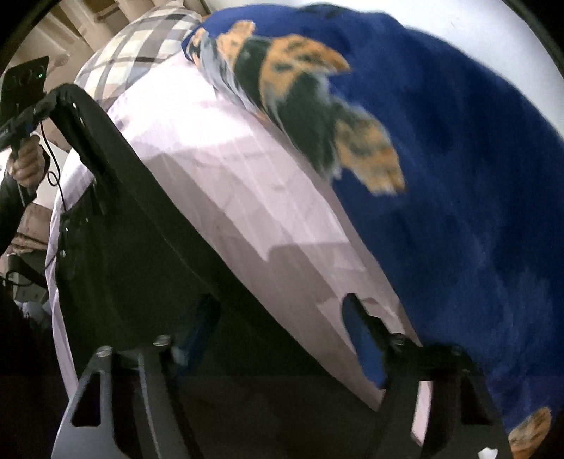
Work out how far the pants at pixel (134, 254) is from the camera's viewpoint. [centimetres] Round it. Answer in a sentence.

In camera coordinates, the pants at pixel (134, 254) has a depth of 19 cm.

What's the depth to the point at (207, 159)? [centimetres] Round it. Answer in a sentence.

The range from the camera to the point at (207, 159) is 20 cm.

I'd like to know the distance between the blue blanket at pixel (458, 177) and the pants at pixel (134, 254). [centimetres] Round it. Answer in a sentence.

The distance from the blue blanket at pixel (458, 177) to the pants at pixel (134, 254) is 25 cm.

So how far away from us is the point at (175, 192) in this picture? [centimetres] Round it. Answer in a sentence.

Relative to the camera, the point at (175, 192) sits at a depth of 20 cm.

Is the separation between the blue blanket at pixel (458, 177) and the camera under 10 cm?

yes

